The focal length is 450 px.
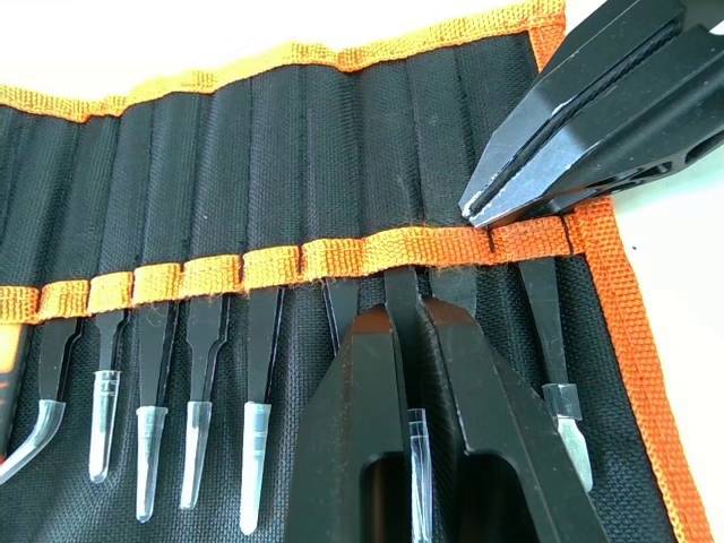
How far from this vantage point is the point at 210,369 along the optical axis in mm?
110

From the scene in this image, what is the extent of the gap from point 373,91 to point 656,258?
89mm

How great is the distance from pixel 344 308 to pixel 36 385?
0.286 ft

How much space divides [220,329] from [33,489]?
0.063 m

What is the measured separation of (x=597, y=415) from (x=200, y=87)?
145 mm

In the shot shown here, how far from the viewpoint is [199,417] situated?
0.107 metres

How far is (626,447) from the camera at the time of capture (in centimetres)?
8.9

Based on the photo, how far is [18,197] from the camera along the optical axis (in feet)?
0.435

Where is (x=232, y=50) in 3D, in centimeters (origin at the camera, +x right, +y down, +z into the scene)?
(-4.3, -7.2, 14.5)

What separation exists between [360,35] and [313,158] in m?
0.048

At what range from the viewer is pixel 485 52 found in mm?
132

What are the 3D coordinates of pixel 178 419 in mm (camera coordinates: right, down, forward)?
(-46, 38, 109)

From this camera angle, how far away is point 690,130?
8.5 centimetres

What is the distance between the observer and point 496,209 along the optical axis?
104 mm

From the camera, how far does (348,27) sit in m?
0.141

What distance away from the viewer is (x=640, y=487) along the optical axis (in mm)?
86

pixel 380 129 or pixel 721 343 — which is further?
pixel 380 129

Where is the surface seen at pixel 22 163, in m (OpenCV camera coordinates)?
(-0.108, -0.033, 0.137)

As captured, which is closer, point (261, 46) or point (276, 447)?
point (276, 447)

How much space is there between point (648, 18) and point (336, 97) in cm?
7.8
